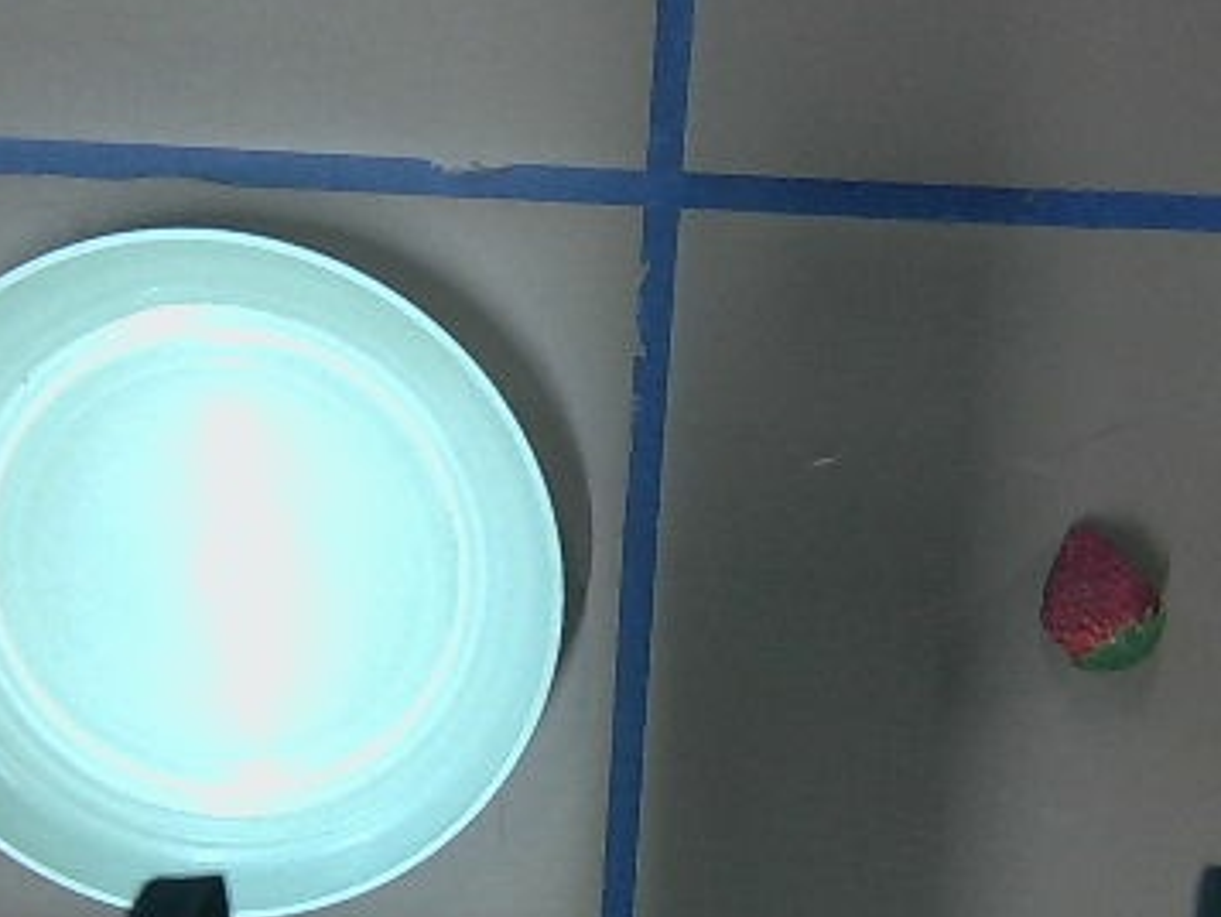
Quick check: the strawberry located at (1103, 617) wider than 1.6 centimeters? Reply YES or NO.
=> YES
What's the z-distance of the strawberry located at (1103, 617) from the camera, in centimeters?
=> 43.7
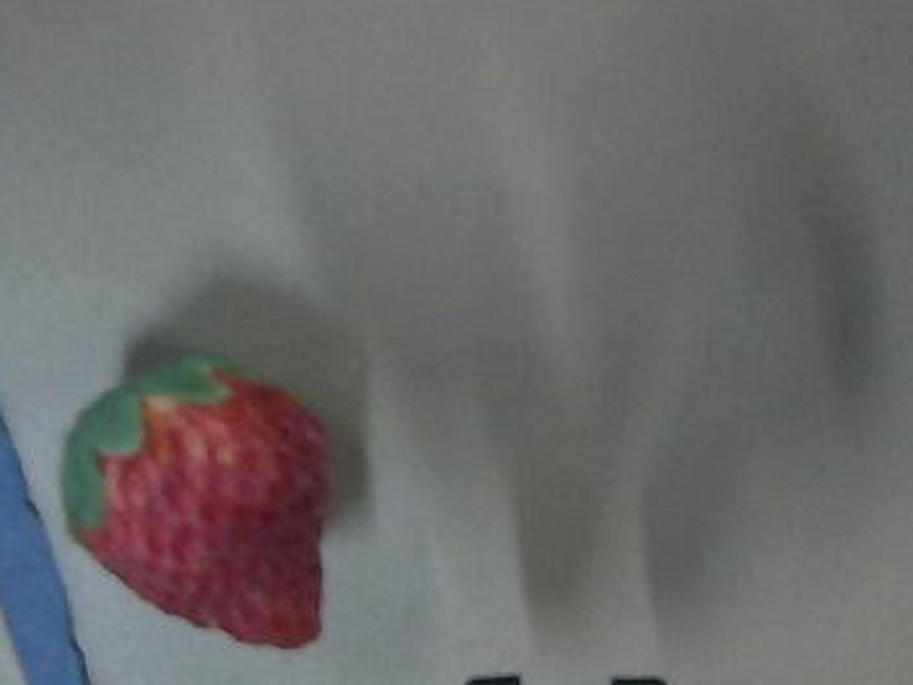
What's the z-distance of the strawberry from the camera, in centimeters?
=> 13.9
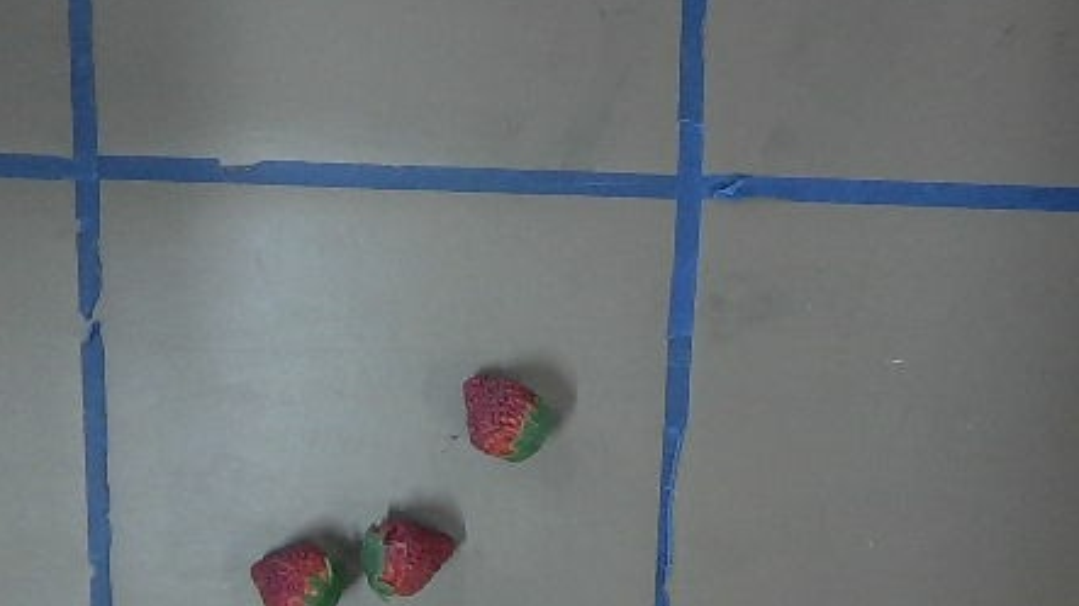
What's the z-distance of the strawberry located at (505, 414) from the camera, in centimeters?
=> 44.4
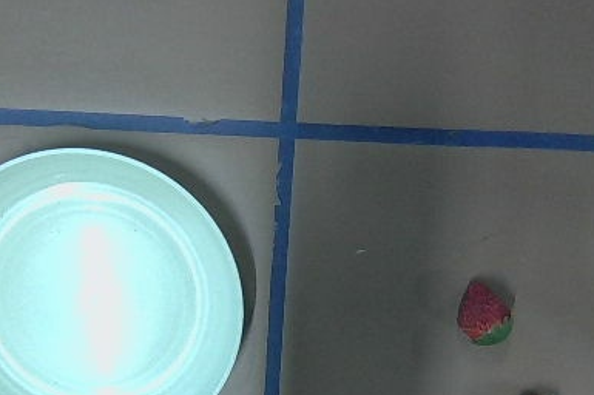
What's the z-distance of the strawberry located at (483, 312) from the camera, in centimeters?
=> 44.2
